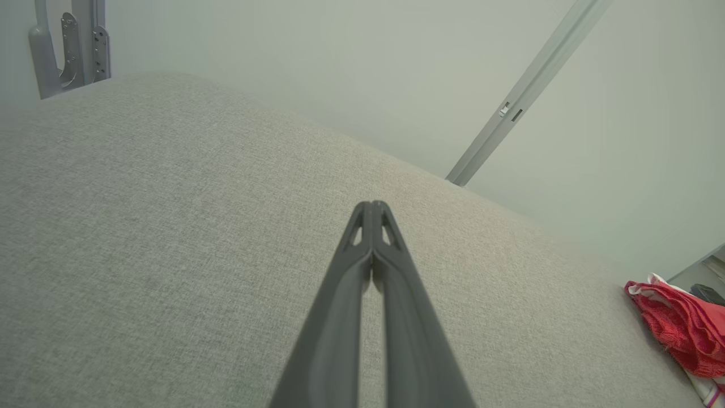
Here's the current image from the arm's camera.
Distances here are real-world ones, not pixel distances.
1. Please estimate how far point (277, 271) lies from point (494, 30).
Approximately 0.69 m.
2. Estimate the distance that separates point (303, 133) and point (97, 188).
Around 0.24 m, point to point.
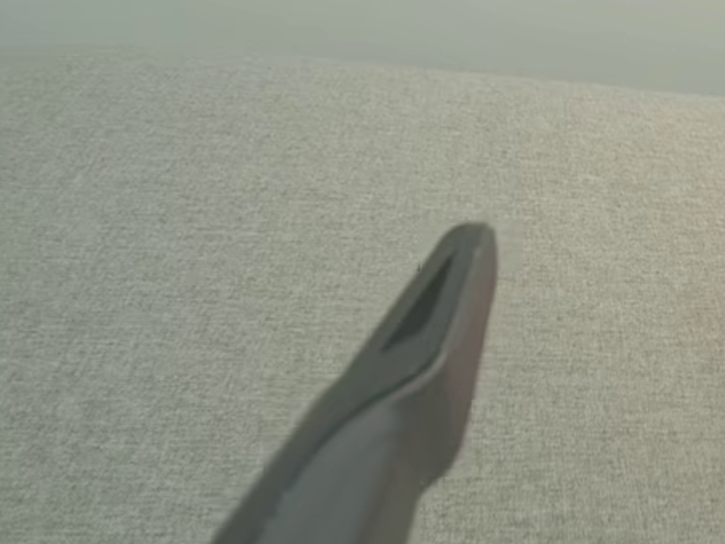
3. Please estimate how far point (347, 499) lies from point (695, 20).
Approximately 0.75 m.
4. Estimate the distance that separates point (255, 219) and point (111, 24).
Around 0.54 m, point to point.
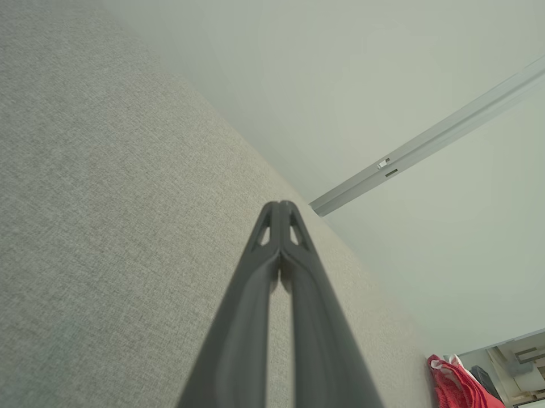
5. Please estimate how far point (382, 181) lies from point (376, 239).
Approximately 0.22 m.
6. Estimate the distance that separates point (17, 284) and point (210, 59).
Around 0.63 m, point to point.
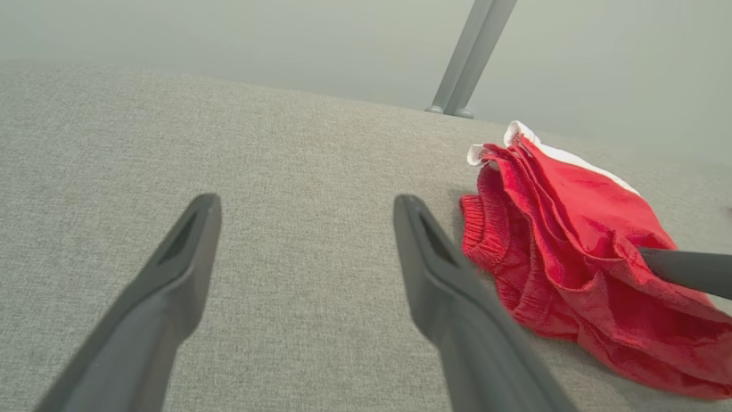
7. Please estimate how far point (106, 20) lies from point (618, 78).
Approximately 0.93 m.
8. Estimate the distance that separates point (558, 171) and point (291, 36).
Around 0.54 m, point to point.
